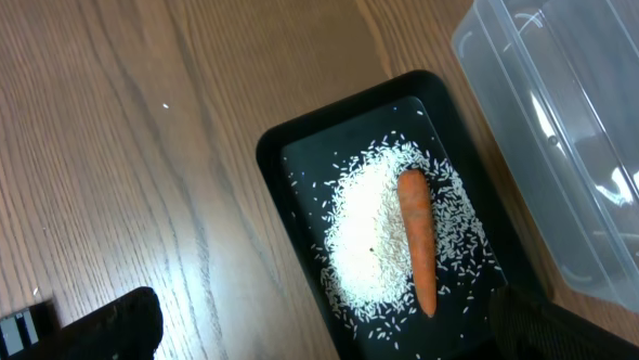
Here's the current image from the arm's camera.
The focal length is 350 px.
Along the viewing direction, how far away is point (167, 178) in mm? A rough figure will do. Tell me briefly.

I'd estimate 347 mm.

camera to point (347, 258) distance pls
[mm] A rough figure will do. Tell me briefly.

That's 338 mm.

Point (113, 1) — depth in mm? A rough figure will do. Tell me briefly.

I'd say 370 mm.

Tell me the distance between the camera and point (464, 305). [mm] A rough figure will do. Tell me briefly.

Close to 336 mm.

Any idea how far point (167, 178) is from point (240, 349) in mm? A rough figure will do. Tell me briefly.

approx 178 mm

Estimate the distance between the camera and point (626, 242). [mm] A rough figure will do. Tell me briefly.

348 mm.

